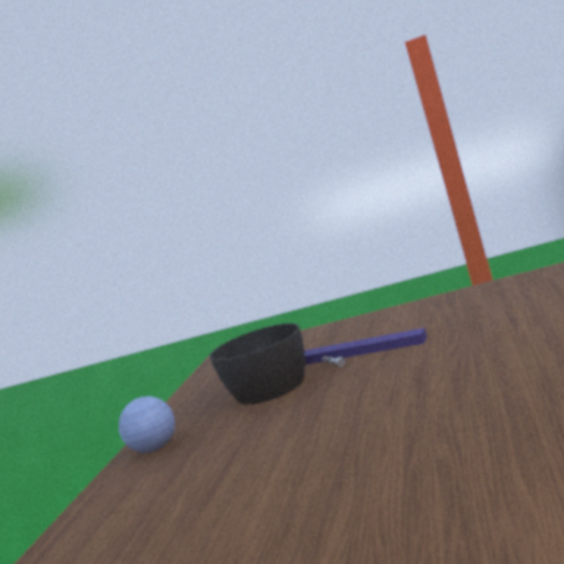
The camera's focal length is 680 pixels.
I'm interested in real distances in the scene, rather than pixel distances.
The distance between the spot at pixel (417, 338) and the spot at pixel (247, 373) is 19.7 cm.
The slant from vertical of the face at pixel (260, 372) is 10 deg.
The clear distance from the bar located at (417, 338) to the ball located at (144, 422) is 16.3 cm.
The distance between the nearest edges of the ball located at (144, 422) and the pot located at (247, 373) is 6.8 cm.
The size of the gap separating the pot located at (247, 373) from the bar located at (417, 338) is 1.7 cm.
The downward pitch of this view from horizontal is 9 deg.
